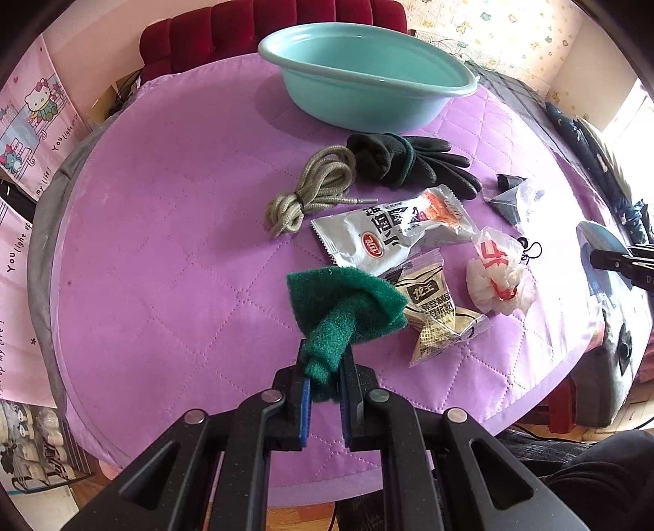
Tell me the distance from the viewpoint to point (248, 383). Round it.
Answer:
17 cm
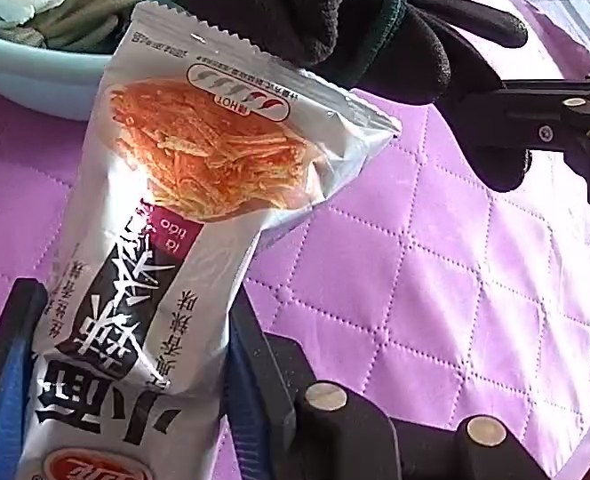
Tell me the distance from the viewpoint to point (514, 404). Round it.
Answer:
31 cm
